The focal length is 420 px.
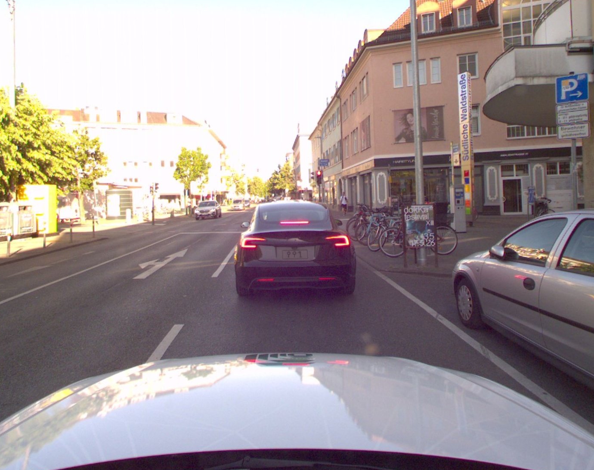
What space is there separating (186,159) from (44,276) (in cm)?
3542

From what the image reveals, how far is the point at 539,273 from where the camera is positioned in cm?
358

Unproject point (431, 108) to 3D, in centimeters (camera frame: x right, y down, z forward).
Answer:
(832, -786, 2598)

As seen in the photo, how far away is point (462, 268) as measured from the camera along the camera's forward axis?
5063 mm

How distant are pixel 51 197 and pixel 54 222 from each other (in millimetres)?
1241

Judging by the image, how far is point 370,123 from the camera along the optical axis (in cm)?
2792

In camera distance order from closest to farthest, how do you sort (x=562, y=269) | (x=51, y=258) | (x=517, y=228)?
(x=562, y=269), (x=517, y=228), (x=51, y=258)

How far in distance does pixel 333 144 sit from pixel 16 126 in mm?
31646

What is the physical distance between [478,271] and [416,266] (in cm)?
404

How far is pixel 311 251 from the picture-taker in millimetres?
5877

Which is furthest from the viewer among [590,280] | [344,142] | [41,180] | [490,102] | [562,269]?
[344,142]

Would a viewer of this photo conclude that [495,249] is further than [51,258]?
No

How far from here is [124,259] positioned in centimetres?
1096

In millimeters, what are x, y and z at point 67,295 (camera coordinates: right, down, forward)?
(-3858, 990, 6875)

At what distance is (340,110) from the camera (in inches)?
1551

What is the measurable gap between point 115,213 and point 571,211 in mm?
37183

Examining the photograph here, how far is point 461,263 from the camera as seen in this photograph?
5.11m

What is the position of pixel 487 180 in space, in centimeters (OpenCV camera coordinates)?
(1126, -330, 2551)

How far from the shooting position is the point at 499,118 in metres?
13.1

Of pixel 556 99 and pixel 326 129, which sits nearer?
pixel 556 99

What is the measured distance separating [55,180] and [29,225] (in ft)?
13.1

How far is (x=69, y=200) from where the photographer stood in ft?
123

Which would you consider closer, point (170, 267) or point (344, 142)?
point (170, 267)
